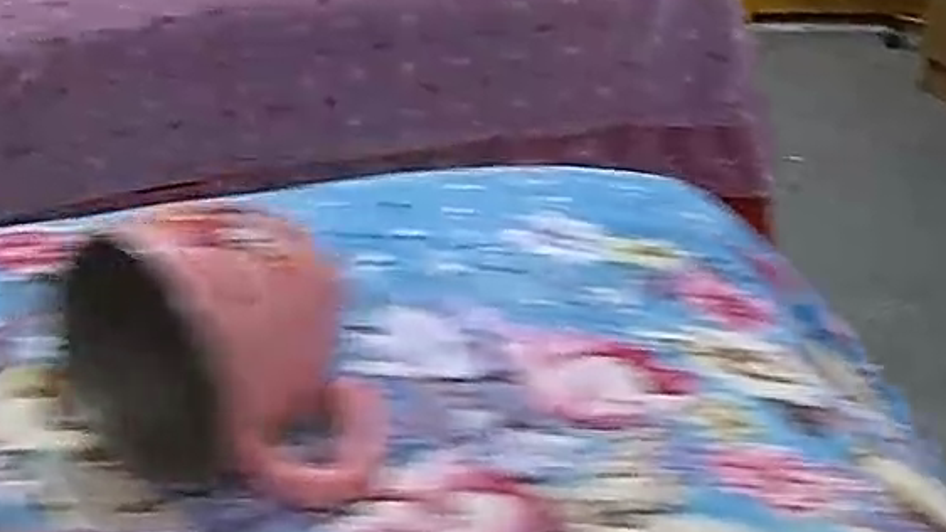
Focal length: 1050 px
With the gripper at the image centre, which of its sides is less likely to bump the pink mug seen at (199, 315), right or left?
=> right
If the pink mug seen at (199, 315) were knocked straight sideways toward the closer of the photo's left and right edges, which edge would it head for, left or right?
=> left
